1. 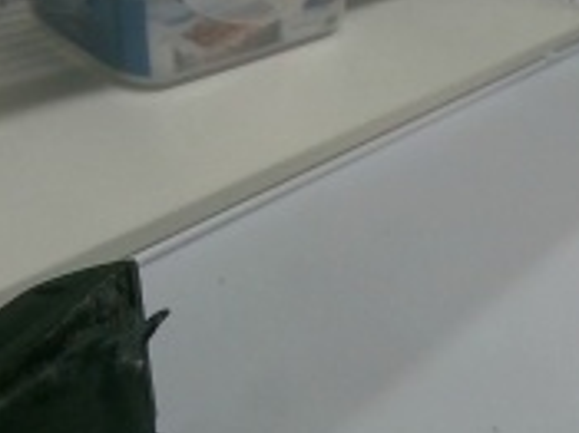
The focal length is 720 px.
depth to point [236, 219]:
25.5 cm
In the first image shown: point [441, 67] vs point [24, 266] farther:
point [441, 67]
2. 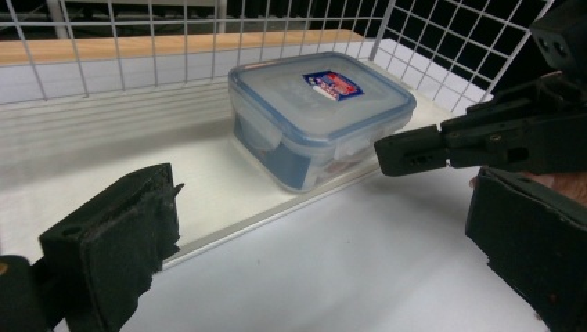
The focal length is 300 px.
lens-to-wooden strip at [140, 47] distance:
33.5 cm
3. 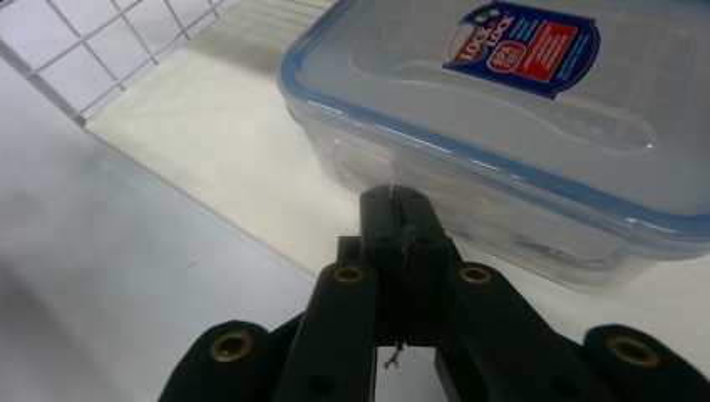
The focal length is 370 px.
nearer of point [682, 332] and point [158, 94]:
point [682, 332]
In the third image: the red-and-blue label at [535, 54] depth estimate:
9.0 cm
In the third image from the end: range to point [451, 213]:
26.2 cm
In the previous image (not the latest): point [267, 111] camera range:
17.9 cm
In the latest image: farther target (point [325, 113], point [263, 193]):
point [263, 193]
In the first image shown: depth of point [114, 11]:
26.8 cm
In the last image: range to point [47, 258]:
16.5 cm
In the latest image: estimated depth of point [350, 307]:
6.4 cm
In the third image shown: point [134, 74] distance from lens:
21.1 cm
